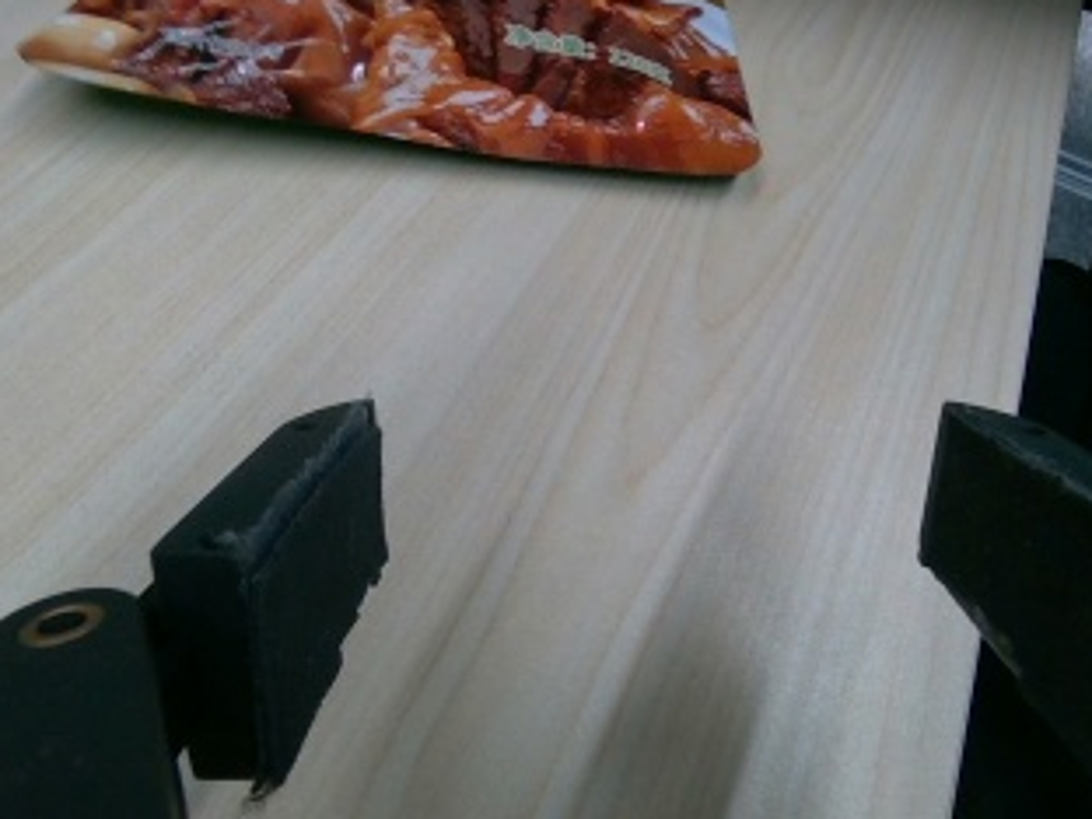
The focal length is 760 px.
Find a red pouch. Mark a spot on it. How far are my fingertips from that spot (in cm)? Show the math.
Where the fingertips would meet: pixel (653, 449), depth ≈ 11.4 cm
Red pouch: pixel (425, 68), depth ≈ 17.6 cm
Ahead = object depth - fingertip depth = 17.6 - 11.4 = 6.2 cm
Right of the fingertips ≈ -4.8 cm
Down from the fingertips ≈ -8.5 cm
Total distance = sqrt(ahead^2 + right^2 + down^2) = sqrt(6.2^2 + (-4.8)^2 + (-8.5)^2) = 11.6 cm
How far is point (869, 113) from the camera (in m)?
0.208
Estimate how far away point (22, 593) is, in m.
0.119
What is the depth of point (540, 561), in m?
0.134
